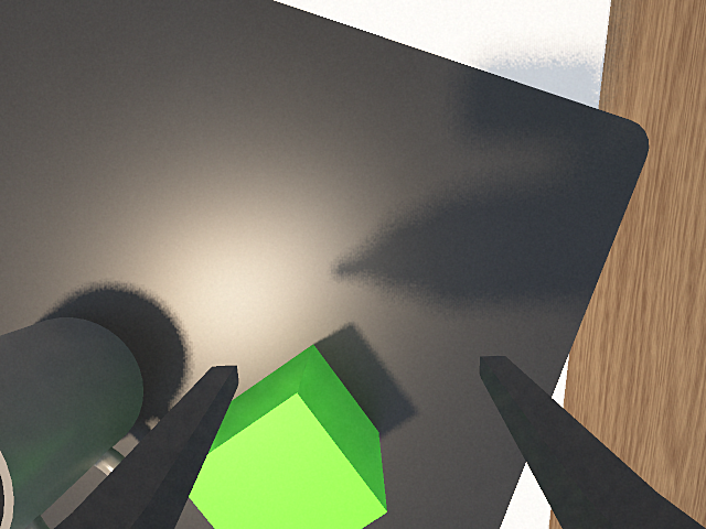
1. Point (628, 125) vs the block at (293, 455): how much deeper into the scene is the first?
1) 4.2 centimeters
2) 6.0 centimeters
1)
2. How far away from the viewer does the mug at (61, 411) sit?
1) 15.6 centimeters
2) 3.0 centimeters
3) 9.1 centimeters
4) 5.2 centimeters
1)
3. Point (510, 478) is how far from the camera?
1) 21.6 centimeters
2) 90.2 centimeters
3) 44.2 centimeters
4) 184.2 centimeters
1)
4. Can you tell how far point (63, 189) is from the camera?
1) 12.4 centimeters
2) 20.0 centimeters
2)
